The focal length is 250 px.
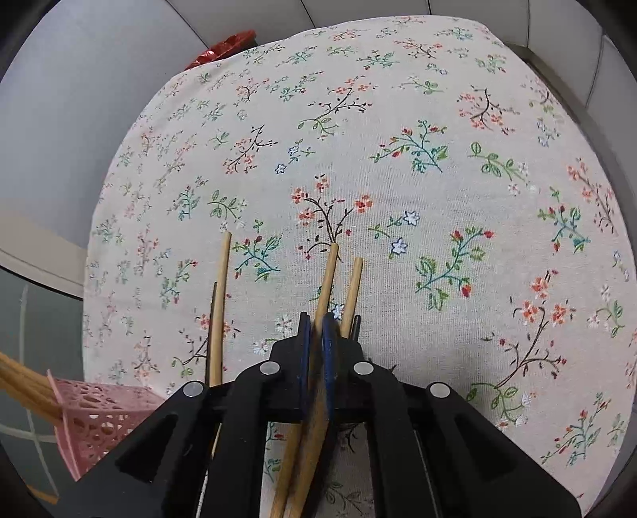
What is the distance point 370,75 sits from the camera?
6.83 inches

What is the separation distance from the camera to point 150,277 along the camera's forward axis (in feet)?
0.65

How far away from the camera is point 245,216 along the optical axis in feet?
0.56

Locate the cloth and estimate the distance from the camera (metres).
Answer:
(398, 120), 0.149 metres

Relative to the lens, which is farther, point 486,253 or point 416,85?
point 416,85

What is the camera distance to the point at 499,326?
93 millimetres

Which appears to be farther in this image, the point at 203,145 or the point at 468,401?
the point at 203,145

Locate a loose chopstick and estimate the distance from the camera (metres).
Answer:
(327, 275), 0.135 metres

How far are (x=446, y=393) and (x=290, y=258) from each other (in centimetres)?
11.1

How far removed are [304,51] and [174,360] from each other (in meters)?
0.36

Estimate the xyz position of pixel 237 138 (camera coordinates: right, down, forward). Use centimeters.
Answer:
(-7.7, -11.6, 20.6)

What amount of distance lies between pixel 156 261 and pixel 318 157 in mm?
176

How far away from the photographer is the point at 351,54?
0.19m

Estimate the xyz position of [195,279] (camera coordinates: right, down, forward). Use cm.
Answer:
(-9.5, 1.4, 17.2)

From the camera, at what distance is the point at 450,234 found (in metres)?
0.12

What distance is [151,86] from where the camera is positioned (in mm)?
443

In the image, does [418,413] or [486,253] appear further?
[486,253]

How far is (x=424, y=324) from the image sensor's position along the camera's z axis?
0.357 feet

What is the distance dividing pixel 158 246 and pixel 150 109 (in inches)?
12.95
